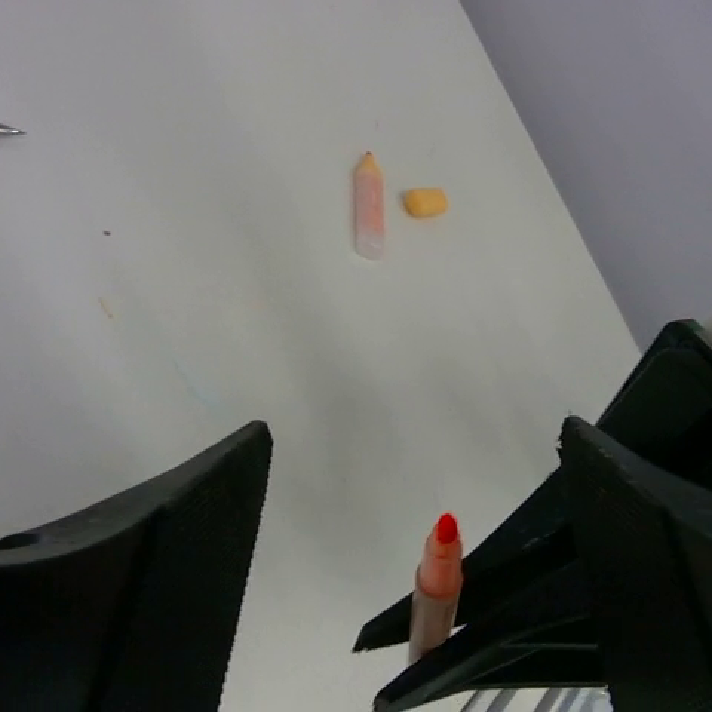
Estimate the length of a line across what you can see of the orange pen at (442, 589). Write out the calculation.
Actual size ≈ 1.0 cm
Endpoints: (415, 586), (458, 592)
Size in pixels = √((458 - 415)² + (592 - 586)²) = 43 px
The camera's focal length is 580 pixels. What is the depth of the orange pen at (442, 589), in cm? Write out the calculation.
Depth = focal length · actual size / size in pixels = 580 · 1.0 / 43 = 13.5 cm
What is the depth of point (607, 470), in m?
0.113
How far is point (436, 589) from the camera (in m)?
0.137
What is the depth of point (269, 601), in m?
0.305
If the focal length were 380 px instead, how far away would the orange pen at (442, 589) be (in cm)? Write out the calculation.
Depth = focal length · actual size / size in pixels = 380 · 1.0 / 43 = 8.8 cm
